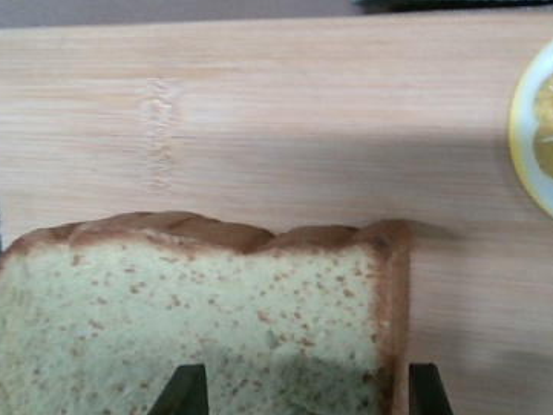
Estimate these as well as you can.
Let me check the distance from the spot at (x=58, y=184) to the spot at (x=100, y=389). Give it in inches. 2.8 in
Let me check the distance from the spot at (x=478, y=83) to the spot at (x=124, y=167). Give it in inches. 4.6 in
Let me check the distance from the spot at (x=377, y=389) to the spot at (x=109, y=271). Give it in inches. 3.5 in
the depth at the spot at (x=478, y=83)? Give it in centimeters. 15.2 cm
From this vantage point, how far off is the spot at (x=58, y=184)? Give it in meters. 0.213 m
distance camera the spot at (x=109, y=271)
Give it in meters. 0.189 m
